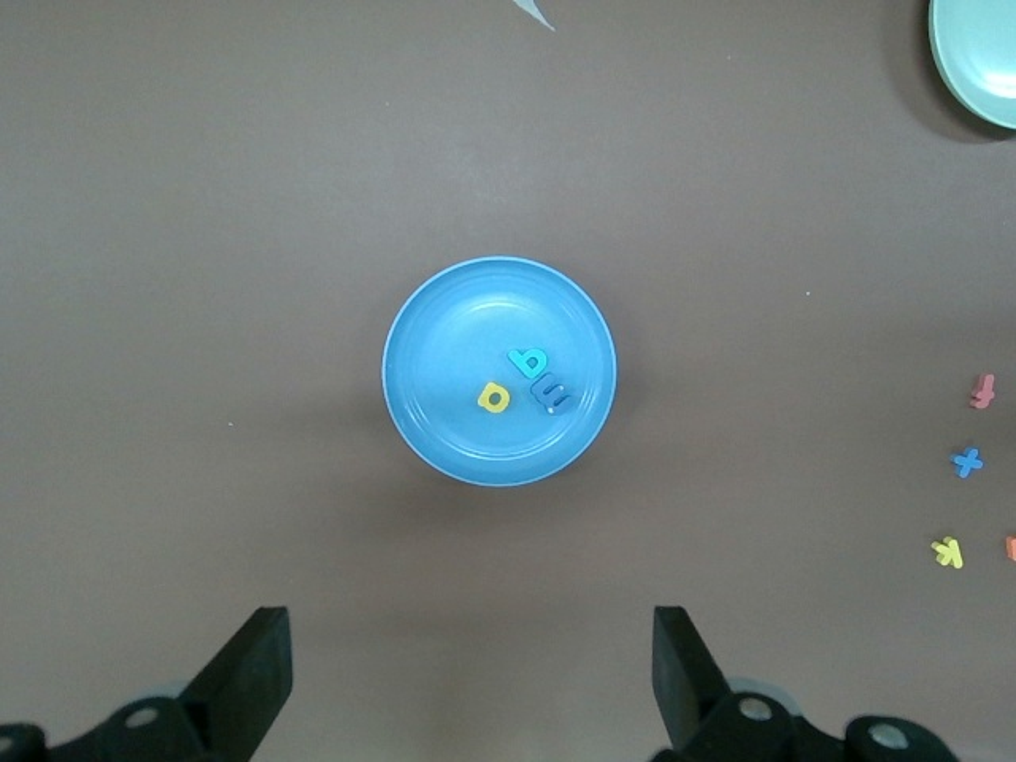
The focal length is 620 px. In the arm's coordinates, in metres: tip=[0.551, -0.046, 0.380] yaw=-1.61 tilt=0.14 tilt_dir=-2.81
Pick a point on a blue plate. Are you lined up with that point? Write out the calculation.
Blue plate: at (499, 365)
Going straight down, the gripper lands at: (478, 364)
Offset right in the image ≈ 0.018 m
Offset up in the image ≈ -0.001 m
Image right, in the arm's axes = (cos(yaw), sin(yaw)) = (cos(-1.61), sin(-1.61)) = (-0.039, -0.999)
Image up, in the arm's axes = (-sin(yaw), cos(yaw)) = (0.999, -0.039)
Move = offset right × image right + offset up × image up = 0.018 × (-0.039, -0.999) + (-0.001) × (0.999, -0.039) = (-0.002, -0.018) m
Target = tip + move = (0.551, -0.046) + (-0.002, -0.018) = (0.549, -0.064) m
Length of the move = √((-0.002)² + (-0.018)²) = 0.018 m
Lined up (within 0.02 m)? 0.018 < 0.02, so yes
